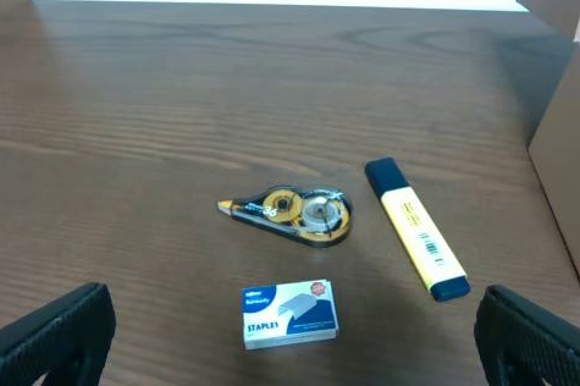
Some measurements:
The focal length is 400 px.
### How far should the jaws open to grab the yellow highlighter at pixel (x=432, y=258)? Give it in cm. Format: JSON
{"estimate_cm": 2.4}

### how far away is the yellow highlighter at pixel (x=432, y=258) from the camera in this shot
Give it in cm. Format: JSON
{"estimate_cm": 24.6}

